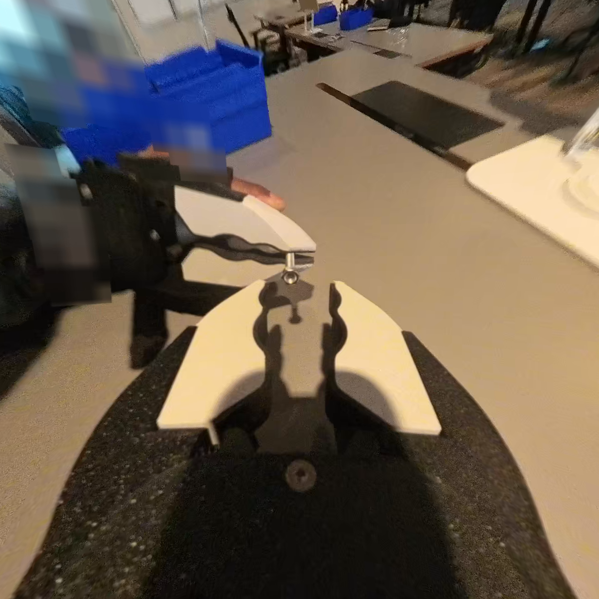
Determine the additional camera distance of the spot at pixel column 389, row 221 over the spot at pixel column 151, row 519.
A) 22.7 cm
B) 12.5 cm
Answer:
A)
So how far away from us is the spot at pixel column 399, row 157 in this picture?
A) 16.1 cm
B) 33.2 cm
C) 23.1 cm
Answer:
B)
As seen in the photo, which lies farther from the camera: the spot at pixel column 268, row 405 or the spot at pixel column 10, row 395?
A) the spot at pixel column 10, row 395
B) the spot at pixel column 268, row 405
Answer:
A)
